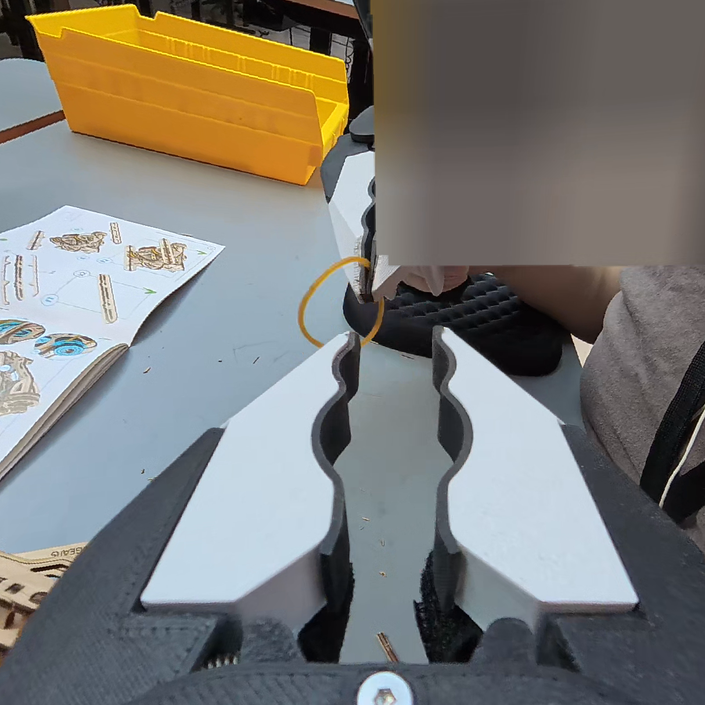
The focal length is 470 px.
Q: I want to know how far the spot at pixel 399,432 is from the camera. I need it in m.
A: The spot at pixel 399,432 sits 0.292 meters from the camera.
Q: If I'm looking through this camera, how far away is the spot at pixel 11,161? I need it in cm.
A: The depth of the spot at pixel 11,161 is 49.5 centimeters.
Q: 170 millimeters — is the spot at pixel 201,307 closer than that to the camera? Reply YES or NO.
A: NO
